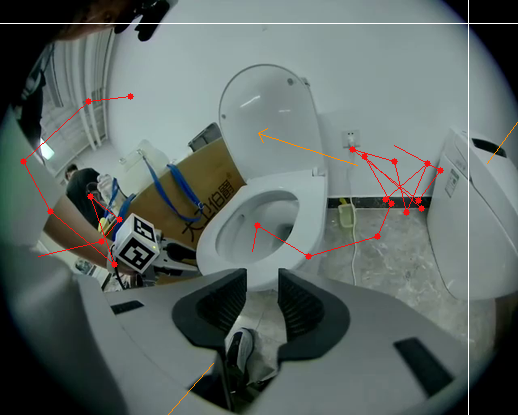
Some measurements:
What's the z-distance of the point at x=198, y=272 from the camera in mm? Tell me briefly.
That's 261 mm.
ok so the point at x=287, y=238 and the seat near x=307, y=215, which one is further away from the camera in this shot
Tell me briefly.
The point at x=287, y=238.
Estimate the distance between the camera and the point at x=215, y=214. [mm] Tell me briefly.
571 mm.
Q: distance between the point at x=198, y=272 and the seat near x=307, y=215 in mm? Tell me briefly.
About 319 mm.
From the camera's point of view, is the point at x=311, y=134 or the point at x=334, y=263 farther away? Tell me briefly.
That's the point at x=334, y=263.
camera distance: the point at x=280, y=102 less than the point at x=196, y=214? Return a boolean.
true
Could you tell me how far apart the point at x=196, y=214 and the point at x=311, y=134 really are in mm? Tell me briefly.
approx 526 mm
